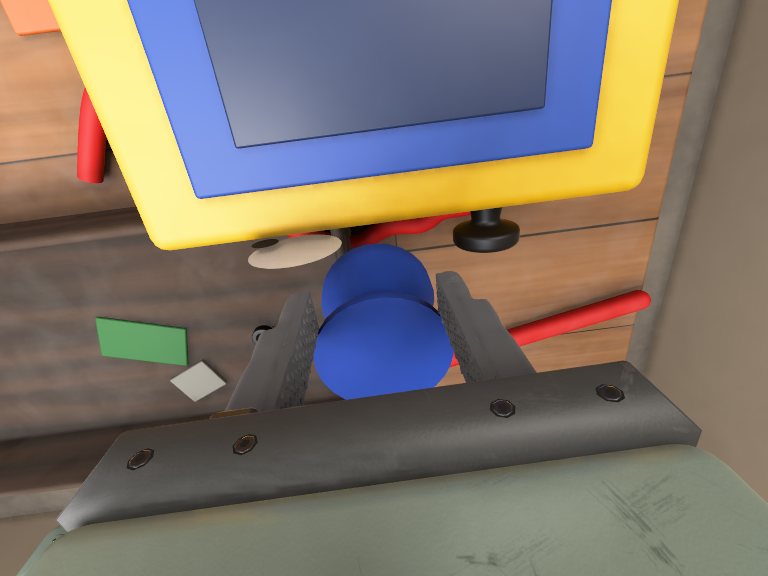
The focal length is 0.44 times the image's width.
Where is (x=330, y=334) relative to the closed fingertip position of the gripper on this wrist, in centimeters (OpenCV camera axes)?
(-2.1, 1.5, -0.1)

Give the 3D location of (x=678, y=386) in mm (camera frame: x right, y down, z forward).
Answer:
(1052, 352, 1267)

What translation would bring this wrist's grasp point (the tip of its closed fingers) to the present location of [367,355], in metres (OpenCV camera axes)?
(-0.004, 0.026, 0.007)

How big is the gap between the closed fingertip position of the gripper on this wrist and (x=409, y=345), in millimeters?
27

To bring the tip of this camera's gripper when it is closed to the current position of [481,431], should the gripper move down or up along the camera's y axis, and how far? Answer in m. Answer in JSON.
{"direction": "down", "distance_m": 0.020}

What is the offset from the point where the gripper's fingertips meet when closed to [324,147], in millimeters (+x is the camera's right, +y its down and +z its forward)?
(-27, -80, 22)

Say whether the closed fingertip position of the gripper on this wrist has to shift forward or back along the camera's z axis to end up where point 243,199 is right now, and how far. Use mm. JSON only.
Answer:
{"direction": "forward", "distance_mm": 37}

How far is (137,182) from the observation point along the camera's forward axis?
0.193 meters

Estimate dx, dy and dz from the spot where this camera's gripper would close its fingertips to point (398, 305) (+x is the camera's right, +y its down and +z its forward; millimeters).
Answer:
(10, 2, -6)

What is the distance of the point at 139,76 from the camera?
172mm

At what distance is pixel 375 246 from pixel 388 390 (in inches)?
3.13

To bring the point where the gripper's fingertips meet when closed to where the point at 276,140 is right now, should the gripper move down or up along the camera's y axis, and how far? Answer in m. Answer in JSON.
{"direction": "up", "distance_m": 0.081}

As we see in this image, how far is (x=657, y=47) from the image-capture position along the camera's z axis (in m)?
0.178

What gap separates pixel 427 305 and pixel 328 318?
0.149ft

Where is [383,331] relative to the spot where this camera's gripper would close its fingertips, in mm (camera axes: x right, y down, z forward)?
(4, 14, 0)

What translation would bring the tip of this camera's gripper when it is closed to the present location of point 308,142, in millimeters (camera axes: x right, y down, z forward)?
(-35, -82, 21)

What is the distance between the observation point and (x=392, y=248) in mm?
203

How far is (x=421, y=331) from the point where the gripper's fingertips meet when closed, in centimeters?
2.6

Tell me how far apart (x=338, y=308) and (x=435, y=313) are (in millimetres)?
44

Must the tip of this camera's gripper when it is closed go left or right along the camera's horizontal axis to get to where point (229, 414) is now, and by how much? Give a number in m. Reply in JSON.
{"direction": "left", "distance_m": 0.035}
